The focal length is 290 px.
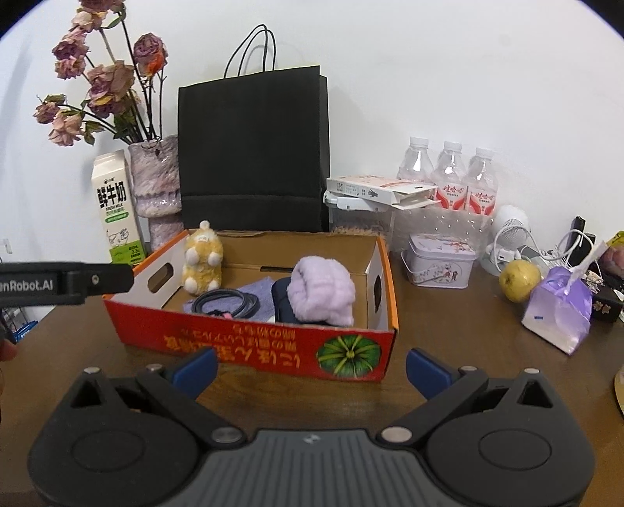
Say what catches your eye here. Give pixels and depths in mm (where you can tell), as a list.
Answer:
- purple bag (558, 312): 284 mm
- open cardboard box (250, 349): 271 mm
- tin (441, 259): 411 mm
- coiled black cable (226, 302)
- fluffy lilac roll (322, 293): 264 mm
- pear (521, 281): 356 mm

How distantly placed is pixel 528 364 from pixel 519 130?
426mm

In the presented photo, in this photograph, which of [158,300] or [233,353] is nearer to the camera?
[233,353]

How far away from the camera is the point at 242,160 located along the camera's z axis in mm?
416

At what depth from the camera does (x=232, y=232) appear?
0.465 meters

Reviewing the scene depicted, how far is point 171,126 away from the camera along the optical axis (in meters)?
0.502

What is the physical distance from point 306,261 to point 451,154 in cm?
34.1

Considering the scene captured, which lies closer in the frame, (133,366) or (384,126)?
(133,366)

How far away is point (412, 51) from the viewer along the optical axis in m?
0.367

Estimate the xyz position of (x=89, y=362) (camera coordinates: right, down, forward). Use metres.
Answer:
(-0.285, 0.104, 0.279)

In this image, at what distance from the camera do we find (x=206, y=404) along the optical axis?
250mm

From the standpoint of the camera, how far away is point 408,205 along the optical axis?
14.70 inches

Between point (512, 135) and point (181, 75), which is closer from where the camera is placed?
point (512, 135)

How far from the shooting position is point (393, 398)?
0.845 ft

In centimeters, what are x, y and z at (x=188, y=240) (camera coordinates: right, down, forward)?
(-16.6, -5.5, 36.0)

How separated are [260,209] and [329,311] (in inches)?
9.91

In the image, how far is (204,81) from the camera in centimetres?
44.9

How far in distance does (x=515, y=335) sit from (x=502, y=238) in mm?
205
